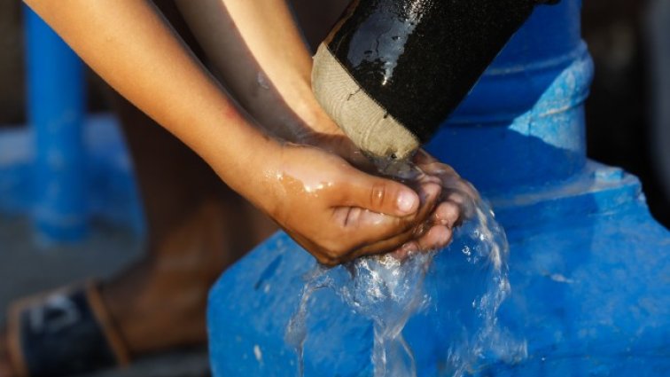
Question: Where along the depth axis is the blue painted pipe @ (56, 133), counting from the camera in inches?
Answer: 69.3 inches

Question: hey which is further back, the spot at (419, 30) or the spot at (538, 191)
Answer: the spot at (538, 191)

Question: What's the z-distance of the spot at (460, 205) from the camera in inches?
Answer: 33.2 inches

